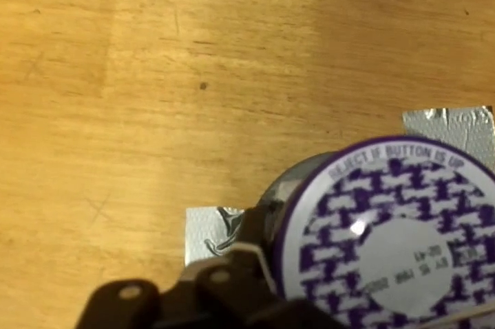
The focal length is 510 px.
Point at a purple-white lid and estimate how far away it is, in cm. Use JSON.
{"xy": [403, 242], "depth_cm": 12.4}
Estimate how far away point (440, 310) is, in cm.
12.2
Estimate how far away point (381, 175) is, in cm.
12.6
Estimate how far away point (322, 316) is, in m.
0.093
